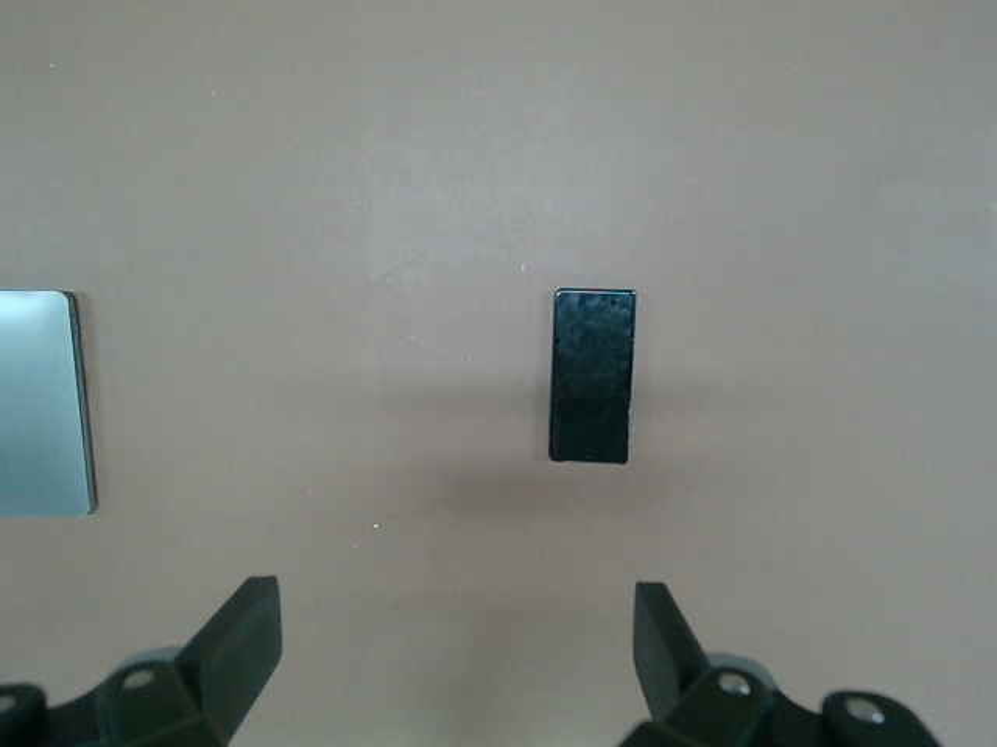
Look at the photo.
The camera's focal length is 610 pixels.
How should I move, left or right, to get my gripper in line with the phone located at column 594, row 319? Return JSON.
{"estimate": "right"}

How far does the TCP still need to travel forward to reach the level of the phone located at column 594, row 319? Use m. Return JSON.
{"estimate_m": 0.380}

